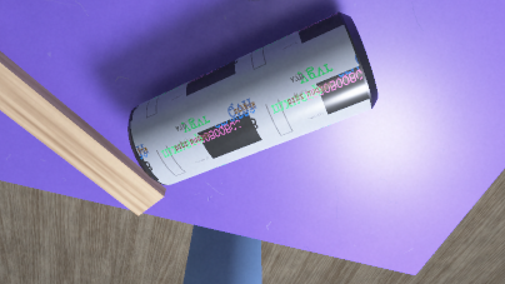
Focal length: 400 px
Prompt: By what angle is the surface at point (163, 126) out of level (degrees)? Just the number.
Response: 40

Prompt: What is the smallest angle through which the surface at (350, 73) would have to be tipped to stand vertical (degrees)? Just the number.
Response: 76

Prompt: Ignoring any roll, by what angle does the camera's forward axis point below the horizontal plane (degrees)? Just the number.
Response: 59

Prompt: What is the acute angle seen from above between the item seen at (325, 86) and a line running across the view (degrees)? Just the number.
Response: 24

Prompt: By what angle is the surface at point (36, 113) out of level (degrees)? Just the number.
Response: 0

